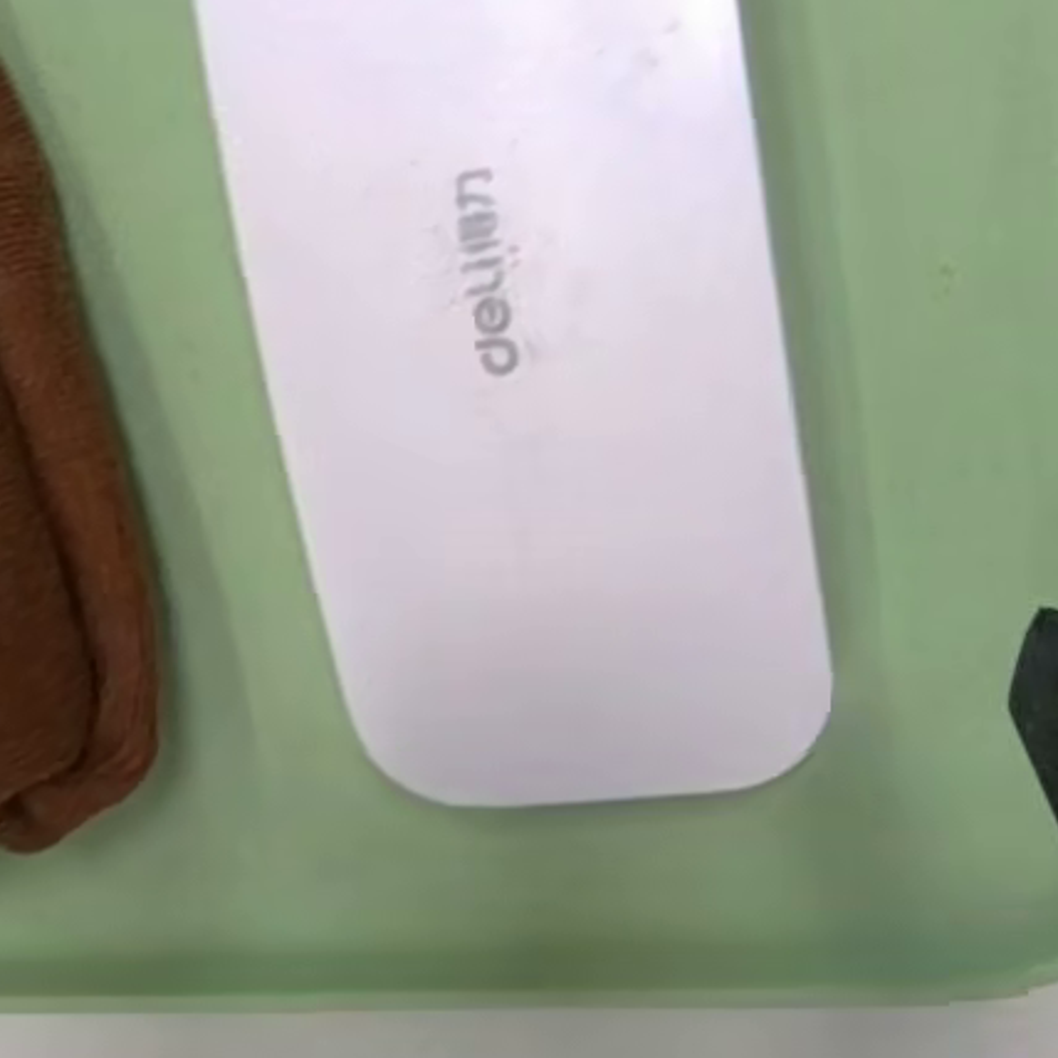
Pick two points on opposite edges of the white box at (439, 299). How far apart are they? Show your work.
True size ≈ 5.8 cm
Opposite edges: (255, 325), (770, 253)
Apparent size = √((770 - 255)² + (325 - 253)²) = 520 px
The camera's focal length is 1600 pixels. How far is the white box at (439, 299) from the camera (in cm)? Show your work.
Depth = focal length · true size / apparent size = 1600 · 5.8 / 520 = 17.8 cm
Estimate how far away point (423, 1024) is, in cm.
24.4
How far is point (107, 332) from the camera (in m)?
0.229
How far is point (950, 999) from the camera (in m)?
0.210
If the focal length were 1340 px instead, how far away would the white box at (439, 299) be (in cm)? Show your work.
Depth = focal length · true size / apparent size = 1340 · 5.8 / 520 = 14.9 cm
